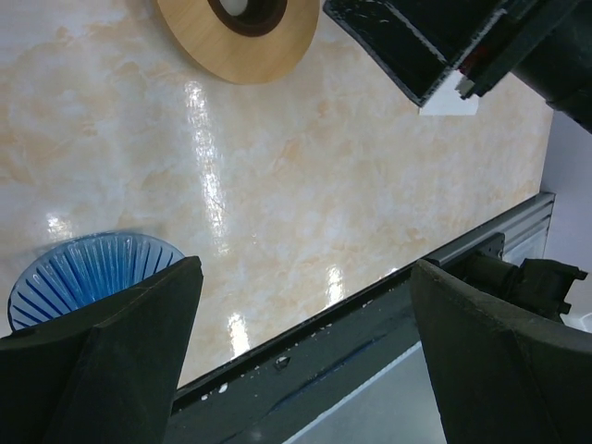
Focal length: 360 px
Prompt: How much extra distance from the camera does the spot at pixel column 387, row 338 have compared with the spot at pixel column 238, row 65?
Response: 23.5 cm.

Prompt: The spot at pixel column 384, row 220 vs the spot at pixel column 162, row 134: is the first one nearer the camera?
Response: No.

Prompt: How far off is the spot at pixel column 42, row 45 from whoever took this picture?
Response: 19.3 cm.

